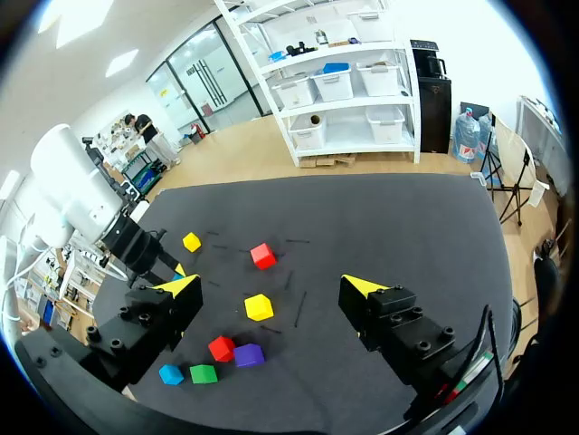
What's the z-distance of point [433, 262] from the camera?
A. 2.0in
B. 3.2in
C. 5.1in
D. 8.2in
D
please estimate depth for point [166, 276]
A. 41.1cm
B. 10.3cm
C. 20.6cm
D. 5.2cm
A
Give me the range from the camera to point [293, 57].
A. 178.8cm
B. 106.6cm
B
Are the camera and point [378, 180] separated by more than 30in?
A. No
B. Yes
A
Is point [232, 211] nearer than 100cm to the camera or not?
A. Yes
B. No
A
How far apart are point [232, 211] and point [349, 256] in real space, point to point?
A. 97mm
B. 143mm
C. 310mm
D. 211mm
C
